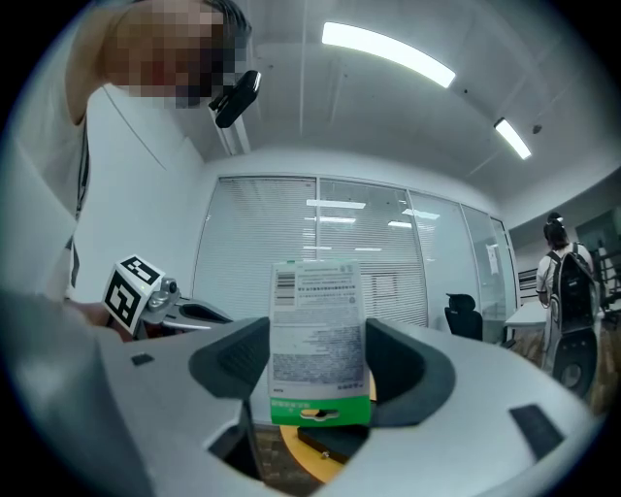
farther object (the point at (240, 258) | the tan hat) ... tan hat not found
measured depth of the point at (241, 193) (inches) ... 52
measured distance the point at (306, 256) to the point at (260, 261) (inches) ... 15
